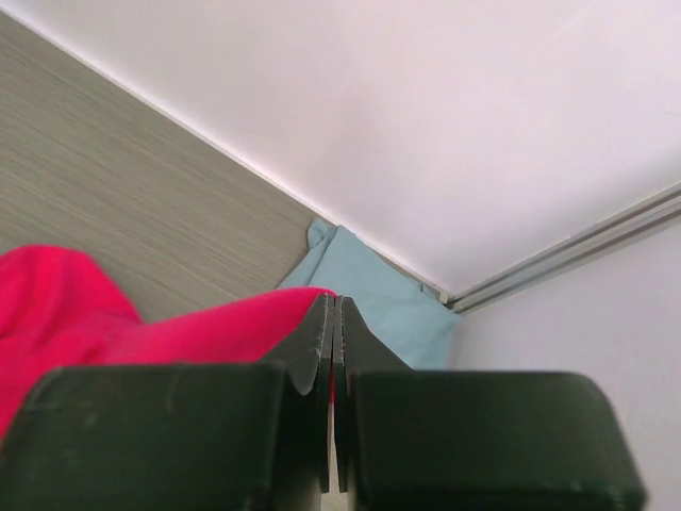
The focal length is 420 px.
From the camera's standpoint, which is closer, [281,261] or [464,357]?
[281,261]

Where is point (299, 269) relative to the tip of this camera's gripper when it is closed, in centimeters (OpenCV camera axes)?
(-5.9, 0.3, 45.3)

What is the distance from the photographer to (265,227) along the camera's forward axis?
627mm

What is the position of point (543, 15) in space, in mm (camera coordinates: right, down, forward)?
(194, -231, 397)

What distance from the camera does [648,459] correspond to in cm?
37.4

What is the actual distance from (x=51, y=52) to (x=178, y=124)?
18.7 cm

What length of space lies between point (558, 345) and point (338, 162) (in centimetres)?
38.6

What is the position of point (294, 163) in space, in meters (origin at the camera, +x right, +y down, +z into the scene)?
(-0.073, -0.140, 0.639)

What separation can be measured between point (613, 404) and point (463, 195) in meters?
0.31

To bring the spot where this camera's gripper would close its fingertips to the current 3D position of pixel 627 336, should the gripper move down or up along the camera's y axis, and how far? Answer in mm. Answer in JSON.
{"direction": "down", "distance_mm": 72}

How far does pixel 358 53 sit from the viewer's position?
48.1 centimetres

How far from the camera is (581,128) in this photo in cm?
46.7

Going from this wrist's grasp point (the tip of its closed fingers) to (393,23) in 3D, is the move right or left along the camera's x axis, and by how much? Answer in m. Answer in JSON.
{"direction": "right", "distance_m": 0.058}

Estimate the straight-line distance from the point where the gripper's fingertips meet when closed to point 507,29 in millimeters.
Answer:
399

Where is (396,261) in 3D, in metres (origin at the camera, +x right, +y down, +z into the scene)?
(0.095, 0.011, 0.733)

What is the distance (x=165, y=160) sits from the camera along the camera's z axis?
595mm

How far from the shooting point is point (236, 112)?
1.959 feet

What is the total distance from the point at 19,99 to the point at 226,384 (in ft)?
2.21

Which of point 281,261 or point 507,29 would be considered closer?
point 507,29

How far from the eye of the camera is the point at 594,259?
554 mm

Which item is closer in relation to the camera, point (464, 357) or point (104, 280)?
point (104, 280)

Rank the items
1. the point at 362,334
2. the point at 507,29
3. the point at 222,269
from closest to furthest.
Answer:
1. the point at 362,334
2. the point at 507,29
3. the point at 222,269

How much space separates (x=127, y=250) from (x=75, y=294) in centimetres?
8.3

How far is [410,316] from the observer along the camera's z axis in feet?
2.11

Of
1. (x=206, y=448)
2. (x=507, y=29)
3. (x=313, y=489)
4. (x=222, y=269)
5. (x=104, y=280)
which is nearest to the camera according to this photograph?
(x=206, y=448)

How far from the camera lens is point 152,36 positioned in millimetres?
545

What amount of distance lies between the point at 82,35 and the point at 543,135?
2.064 feet
